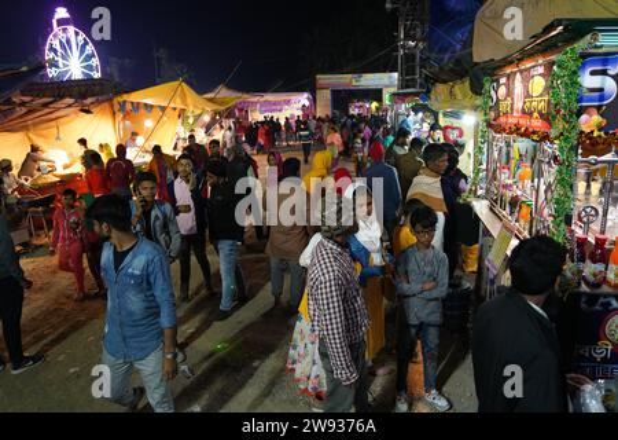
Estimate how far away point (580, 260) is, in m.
3.832
